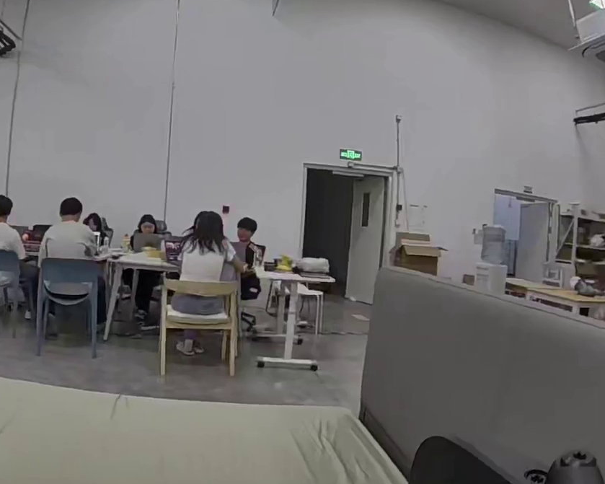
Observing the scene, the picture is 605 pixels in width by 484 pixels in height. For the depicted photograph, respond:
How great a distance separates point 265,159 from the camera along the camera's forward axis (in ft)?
20.342

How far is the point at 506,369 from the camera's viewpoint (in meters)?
0.709

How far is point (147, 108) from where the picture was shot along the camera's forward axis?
5.692m

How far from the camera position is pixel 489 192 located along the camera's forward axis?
24.130ft

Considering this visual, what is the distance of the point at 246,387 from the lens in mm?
2774

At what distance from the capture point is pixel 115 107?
219.00 inches

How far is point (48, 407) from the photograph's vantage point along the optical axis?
1.031 meters

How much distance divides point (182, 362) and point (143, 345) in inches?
21.41

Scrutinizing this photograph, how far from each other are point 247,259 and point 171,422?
3.208 meters

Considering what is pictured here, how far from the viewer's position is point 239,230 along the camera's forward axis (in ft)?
14.872

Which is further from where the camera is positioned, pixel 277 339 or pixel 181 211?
pixel 181 211

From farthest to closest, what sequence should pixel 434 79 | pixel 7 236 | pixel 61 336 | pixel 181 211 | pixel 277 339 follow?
pixel 434 79
pixel 181 211
pixel 277 339
pixel 61 336
pixel 7 236

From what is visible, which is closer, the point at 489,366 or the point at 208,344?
the point at 489,366

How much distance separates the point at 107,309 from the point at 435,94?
637.4 centimetres

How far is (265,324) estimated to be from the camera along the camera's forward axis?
4.526m

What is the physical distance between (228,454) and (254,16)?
261.09 inches

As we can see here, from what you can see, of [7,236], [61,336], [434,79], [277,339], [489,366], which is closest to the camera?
[489,366]

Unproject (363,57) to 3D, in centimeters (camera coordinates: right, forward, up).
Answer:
(117.7, 659.0, 306.2)

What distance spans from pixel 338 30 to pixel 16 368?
6.681m

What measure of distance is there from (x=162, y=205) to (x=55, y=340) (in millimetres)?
3067

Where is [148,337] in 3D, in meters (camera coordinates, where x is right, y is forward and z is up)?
(-1.444, 3.656, -0.930)

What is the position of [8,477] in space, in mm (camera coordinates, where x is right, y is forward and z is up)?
(-619, 650, -547)

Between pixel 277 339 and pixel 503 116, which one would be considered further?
pixel 503 116
